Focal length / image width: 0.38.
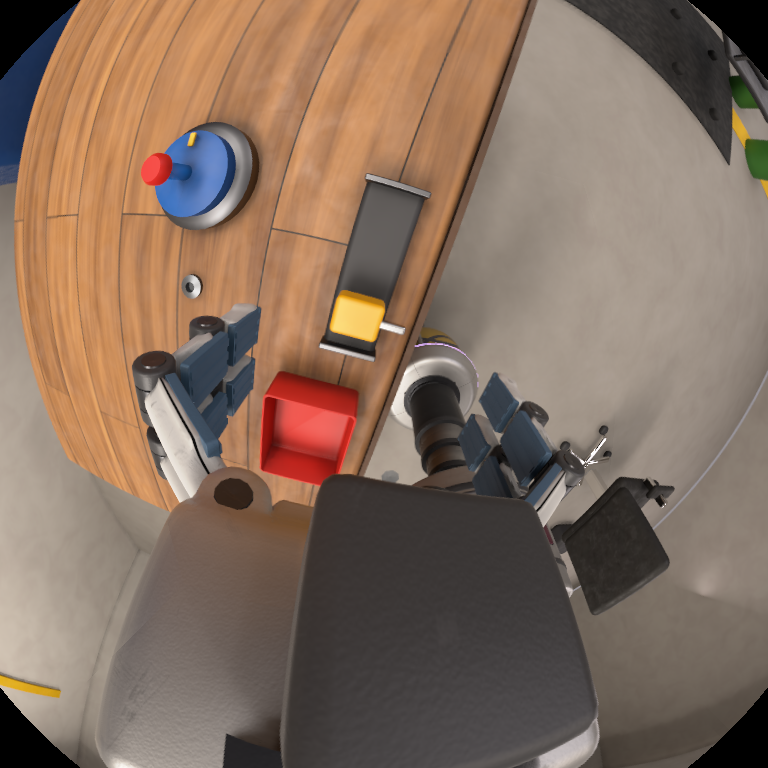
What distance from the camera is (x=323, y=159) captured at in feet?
0.918

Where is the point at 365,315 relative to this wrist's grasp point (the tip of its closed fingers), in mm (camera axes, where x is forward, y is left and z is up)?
(164, 13, 72)

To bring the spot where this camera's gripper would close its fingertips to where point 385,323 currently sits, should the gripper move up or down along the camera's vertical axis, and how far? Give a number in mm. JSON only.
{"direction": "up", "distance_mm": 65}

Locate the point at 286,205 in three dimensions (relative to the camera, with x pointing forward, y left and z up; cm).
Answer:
(30.8, 12.2, 22.3)

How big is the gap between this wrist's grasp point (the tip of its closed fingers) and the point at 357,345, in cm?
23.8

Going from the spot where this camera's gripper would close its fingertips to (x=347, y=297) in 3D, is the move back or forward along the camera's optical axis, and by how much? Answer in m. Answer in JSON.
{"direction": "forward", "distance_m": 0.156}

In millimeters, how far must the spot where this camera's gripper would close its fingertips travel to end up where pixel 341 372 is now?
288

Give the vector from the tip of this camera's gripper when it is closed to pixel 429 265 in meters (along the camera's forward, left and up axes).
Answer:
(0.206, -0.065, 0.150)

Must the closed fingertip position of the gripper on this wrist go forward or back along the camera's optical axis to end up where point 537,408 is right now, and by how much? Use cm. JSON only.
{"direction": "back", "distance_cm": 2.7}

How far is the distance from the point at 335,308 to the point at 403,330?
80 mm

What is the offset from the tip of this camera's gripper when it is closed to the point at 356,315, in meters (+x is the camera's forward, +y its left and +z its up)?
(0.164, 0.023, 0.072)

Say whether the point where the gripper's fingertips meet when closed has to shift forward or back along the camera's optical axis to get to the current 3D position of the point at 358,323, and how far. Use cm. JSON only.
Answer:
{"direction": "forward", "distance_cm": 16.9}

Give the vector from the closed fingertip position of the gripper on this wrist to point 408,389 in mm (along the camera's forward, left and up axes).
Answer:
(823, -88, -21)

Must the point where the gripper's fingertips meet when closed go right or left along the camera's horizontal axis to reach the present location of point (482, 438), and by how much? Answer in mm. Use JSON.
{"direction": "right", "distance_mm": 57}

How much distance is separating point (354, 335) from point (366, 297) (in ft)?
0.150

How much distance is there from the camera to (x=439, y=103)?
0.240m

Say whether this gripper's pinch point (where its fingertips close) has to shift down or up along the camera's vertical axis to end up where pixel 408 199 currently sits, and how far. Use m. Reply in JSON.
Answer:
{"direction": "up", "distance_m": 0.206}

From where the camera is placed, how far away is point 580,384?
1456 mm

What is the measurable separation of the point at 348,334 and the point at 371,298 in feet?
0.161

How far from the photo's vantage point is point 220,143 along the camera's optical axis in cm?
21.7
